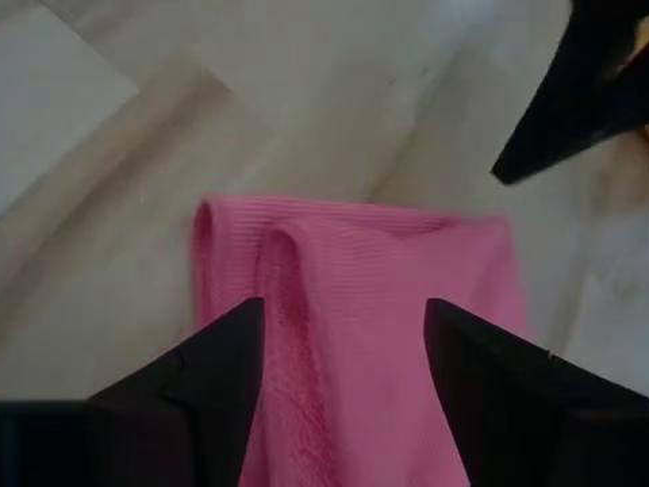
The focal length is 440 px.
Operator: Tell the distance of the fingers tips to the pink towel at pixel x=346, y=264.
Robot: 5.2 cm.
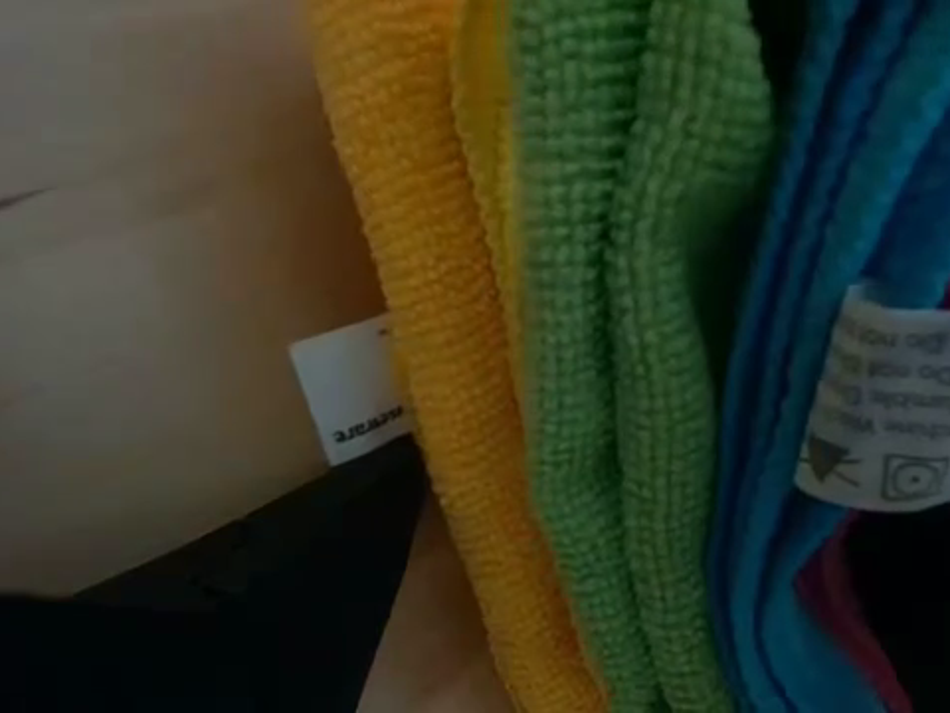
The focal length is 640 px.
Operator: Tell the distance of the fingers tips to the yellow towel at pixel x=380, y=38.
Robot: 7.4 cm.
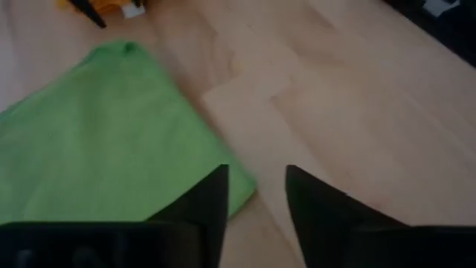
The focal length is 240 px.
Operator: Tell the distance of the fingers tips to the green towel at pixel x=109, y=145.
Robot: 13.9 cm.
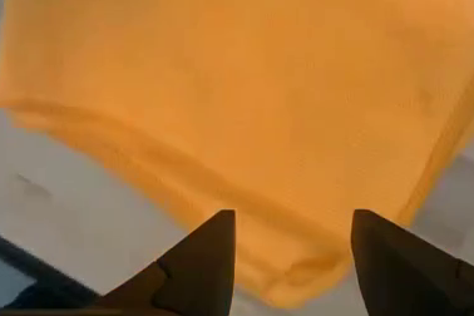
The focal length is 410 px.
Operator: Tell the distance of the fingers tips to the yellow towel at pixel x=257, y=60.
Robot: 10.1 cm.
